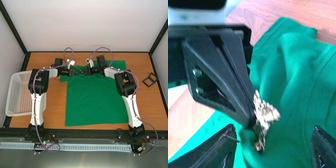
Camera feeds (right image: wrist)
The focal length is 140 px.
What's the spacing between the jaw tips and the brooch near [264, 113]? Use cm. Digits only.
2.0
